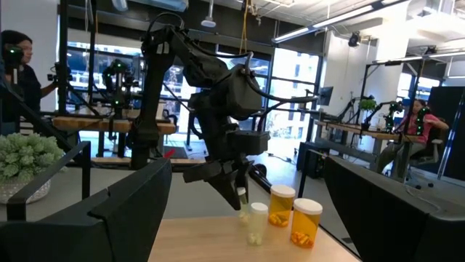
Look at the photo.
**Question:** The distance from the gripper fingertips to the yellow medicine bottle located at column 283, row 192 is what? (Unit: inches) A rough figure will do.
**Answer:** 14 inches

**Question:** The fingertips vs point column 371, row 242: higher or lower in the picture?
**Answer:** higher

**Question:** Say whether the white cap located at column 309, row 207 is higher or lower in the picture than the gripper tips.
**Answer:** lower

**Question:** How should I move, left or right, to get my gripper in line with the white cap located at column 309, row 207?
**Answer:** right

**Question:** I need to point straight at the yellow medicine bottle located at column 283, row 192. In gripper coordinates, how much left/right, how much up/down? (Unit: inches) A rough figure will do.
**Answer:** 3 inches to the right, 8 inches down

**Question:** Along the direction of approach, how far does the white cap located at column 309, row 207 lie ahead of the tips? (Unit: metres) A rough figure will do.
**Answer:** 0.23 metres

